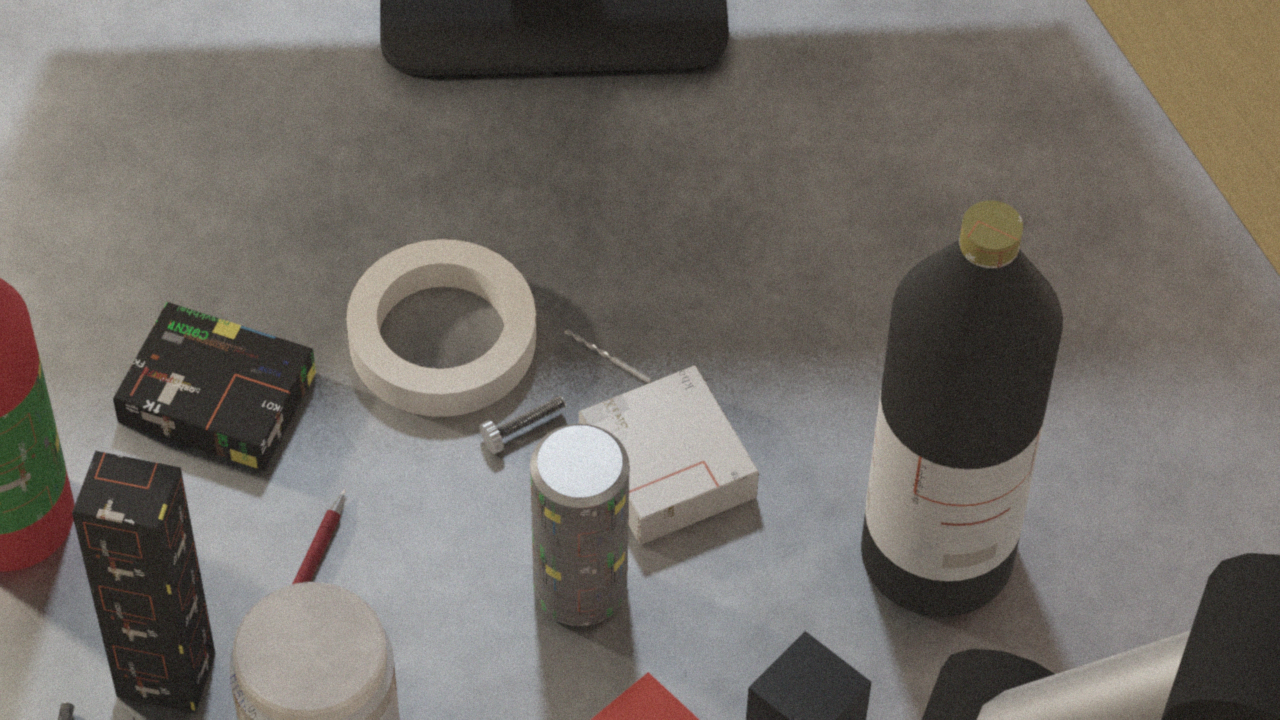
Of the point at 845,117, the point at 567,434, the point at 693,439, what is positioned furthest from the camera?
the point at 845,117

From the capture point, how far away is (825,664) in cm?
180.7

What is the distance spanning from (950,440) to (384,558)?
0.355 meters

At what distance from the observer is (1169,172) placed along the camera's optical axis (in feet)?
6.754

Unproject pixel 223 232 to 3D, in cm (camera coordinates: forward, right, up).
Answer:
(202.3, -25.2, 7.7)

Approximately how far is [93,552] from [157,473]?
5.6cm

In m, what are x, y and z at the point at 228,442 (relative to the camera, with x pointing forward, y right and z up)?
(1.915, -0.236, -0.047)

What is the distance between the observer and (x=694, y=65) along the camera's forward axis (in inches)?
82.51

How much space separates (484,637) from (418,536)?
77 mm

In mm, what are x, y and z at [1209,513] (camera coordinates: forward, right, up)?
(1920, 328, -88)

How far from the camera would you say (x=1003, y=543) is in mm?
1834

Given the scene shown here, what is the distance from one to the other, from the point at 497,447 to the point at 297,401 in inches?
4.82

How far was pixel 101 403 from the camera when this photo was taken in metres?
1.952

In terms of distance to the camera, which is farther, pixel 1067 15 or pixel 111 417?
pixel 1067 15

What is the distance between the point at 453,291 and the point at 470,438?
0.106m

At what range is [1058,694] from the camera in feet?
5.212

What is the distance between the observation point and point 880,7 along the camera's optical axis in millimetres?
2130

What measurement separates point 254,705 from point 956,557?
0.395m

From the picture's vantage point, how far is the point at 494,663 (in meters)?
1.858

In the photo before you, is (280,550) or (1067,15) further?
(1067,15)

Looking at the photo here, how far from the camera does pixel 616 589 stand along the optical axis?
1853 millimetres

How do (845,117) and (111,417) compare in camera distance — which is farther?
(845,117)

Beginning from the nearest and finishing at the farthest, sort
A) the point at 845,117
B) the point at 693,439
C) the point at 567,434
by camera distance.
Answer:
the point at 567,434 → the point at 693,439 → the point at 845,117
